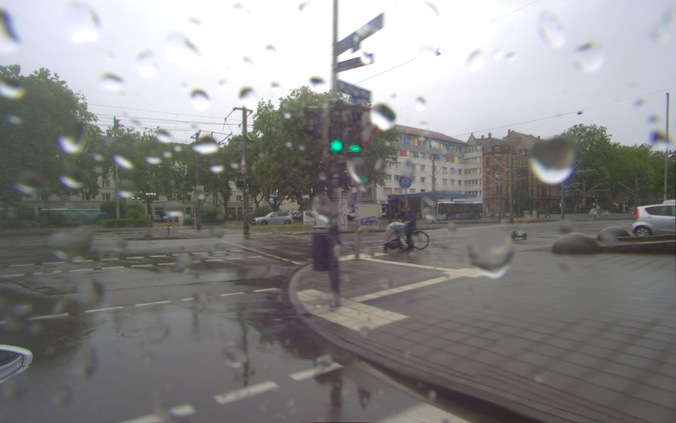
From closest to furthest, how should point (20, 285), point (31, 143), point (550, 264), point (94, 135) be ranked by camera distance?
point (20, 285), point (550, 264), point (31, 143), point (94, 135)

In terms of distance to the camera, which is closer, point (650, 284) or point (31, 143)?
point (650, 284)

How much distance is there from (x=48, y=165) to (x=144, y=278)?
4121 centimetres

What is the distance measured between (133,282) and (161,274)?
84cm

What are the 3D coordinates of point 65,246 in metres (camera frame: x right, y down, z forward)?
(-11.08, 1.12, 14.01)

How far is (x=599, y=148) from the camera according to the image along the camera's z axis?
257ft

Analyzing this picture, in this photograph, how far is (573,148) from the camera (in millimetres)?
76753

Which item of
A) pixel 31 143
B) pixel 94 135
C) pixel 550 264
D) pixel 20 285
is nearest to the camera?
pixel 20 285

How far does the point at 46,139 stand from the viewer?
111 feet

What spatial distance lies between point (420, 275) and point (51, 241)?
18146 mm

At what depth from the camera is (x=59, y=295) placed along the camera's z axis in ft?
20.5

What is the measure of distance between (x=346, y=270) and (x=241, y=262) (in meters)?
3.55

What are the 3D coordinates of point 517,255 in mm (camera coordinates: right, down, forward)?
(5554, 1123, 10699)

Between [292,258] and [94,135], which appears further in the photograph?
[94,135]

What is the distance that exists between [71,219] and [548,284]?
6064 cm

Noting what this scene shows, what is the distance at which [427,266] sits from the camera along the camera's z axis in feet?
30.2

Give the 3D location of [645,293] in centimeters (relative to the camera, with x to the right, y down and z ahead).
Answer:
(489, 115, 550)

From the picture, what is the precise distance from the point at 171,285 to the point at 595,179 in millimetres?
93921

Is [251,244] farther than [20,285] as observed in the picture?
Yes

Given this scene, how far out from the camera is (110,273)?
28.1ft

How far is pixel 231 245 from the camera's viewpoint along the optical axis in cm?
1494

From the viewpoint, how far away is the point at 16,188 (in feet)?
135

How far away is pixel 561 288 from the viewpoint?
6.19 metres
